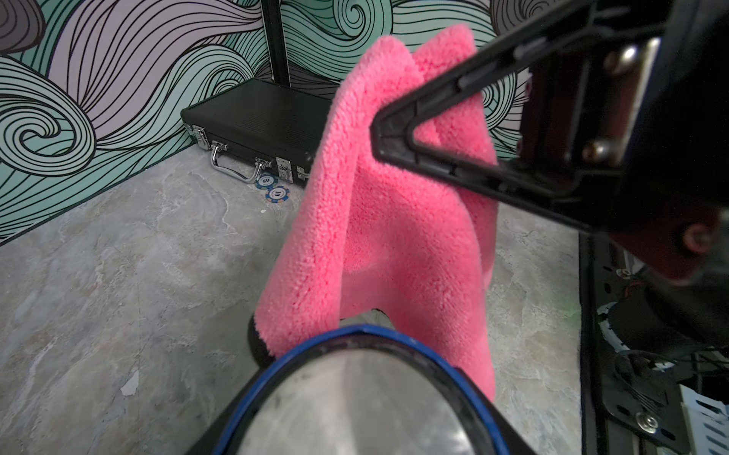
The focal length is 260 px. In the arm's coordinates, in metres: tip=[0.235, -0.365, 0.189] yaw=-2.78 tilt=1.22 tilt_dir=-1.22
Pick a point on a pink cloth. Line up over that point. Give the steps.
Pink cloth: pixel (391, 245)
Going straight down, the gripper lands at: (355, 441)
Gap right in the picture ~ 0.013 m
Gap up in the picture ~ 0.039 m
Picture right, in the arm's axes = (cos(yaw), sin(yaw)) = (cos(-2.78), sin(-2.78)) = (-0.935, -0.354)
Picture up, in the arm's axes = (-sin(yaw), cos(yaw)) = (0.354, -0.935)
Move = gap right * picture right + gap up * picture up = 0.013 * (-0.935, -0.354) + 0.039 * (0.354, -0.935) = (0.002, -0.041) m
Target = tip + move = (0.235, -0.365) + (0.002, -0.041) = (0.237, -0.406) m
Length of the move = sqrt(0.002**2 + (-0.041)**2) = 0.041 m
Lined up before the move (within 0.02 m)? 0.041 >= 0.02, so no
